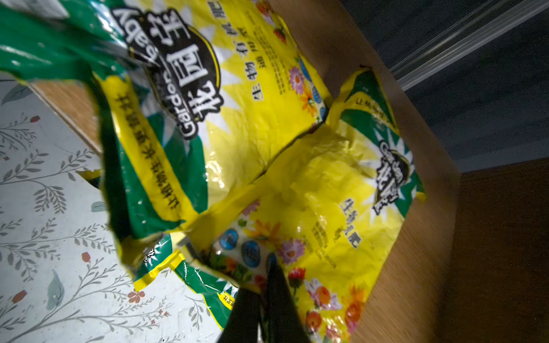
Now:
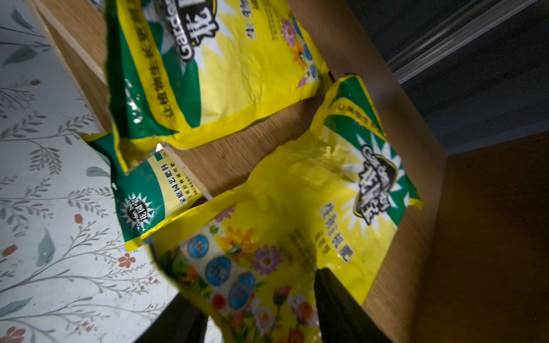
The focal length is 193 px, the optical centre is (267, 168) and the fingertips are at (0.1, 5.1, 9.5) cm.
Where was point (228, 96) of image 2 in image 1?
[236, 170]
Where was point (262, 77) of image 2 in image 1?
[270, 138]
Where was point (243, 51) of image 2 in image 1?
[250, 117]
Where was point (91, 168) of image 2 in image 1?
[96, 203]
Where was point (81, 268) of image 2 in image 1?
[91, 308]
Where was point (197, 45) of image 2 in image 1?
[201, 120]
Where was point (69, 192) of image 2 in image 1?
[75, 231]
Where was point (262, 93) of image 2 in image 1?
[271, 154]
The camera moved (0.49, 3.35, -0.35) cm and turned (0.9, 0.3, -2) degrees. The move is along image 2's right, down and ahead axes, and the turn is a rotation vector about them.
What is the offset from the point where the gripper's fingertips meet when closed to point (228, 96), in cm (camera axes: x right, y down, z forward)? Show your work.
Match in image 1: (236, 170)
Lens distortion: small
With the camera's turn undone = (236, 170) rotated by (-0.9, -0.3, 2) degrees = (235, 172)
Parallax in y = 172 - 96 = 76 px
Pixels from centre = 172 - 168 = 4 px
Depth = (focal length · move down - pixels from centre · move ahead) / parallax = (193 · 3.35 - 4 · (-0.35)) / 76 = (646.55 - (-1.4)) / 76 = 647.95 / 76 = 8.5 cm
Right of the camera ≈ -1.7 cm
Down from the camera ≈ -3.0 cm
From the fingertips = (right, down, depth) - fingertips = (-1.7, -3.0, 8.5) - (0.1, 5.1, 9.5) = (-1.8, -8.1, -1.0) cm
If I closed now, would that point be between the fingertips? no
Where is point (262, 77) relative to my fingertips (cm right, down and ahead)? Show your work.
Match in image 1: (270, 138)
Lens distortion: small
With the camera's turn undone = (270, 138) rotated by (-0.9, -0.3, 2) degrees = (270, 141)
Parallax in y = 141 - 77 = 64 px
Pixels from centre = 141 - 168 = -27 px
Depth = (focal length · move down - pixels from centre · move ahead) / parallax = (193 · 3.35 - (-27) · (-0.35)) / 64 = (646.55 - 9.45) / 64 = 637.1 / 64 = 10.0 cm
Right of the camera ≈ -0.3 cm
Down from the camera ≈ -4.4 cm
From the fingertips = (right, down, depth) - fingertips = (-0.3, -4.4, 10.0) - (0.1, 5.1, 9.5) = (-0.4, -9.5, 0.5) cm
If I closed now, would that point be between the fingertips? no
